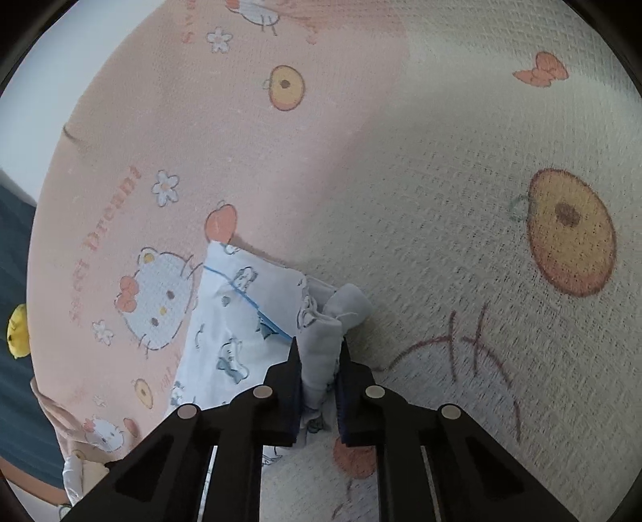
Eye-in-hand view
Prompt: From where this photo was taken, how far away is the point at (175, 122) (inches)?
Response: 11.9 inches

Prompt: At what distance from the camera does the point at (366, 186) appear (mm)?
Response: 120 millimetres

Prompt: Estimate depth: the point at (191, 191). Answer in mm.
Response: 339 millimetres

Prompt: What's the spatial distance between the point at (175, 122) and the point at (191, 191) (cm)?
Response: 13.4 centimetres

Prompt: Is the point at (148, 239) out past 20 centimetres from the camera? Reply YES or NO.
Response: YES

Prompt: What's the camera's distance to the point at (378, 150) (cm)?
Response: 12.2 centimetres

